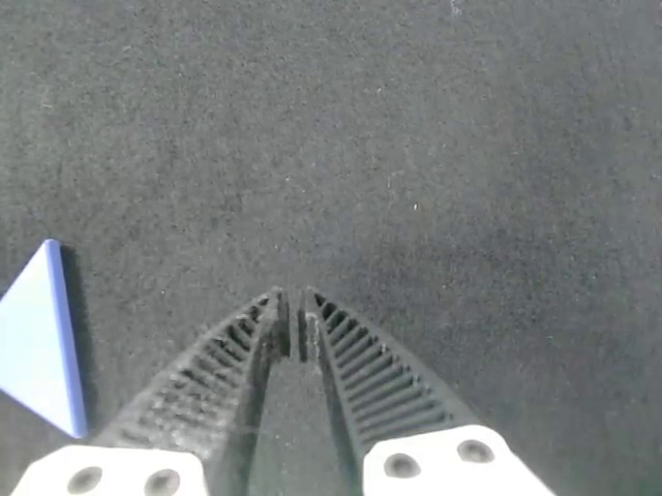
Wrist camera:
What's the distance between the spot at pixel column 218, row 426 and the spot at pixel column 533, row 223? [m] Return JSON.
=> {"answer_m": 0.134}
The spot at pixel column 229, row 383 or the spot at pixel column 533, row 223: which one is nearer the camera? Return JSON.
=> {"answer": "spot at pixel column 229, row 383"}
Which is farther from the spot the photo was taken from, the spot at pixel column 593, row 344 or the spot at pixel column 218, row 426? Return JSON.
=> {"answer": "spot at pixel column 593, row 344"}
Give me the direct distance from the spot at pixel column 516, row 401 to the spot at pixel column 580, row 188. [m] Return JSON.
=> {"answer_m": 0.081}
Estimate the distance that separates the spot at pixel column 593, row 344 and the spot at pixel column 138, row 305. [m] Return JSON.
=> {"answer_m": 0.159}
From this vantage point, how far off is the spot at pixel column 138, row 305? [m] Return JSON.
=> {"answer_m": 0.162}
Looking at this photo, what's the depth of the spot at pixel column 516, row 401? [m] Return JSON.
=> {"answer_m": 0.161}
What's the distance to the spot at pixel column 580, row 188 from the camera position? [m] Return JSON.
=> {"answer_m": 0.175}
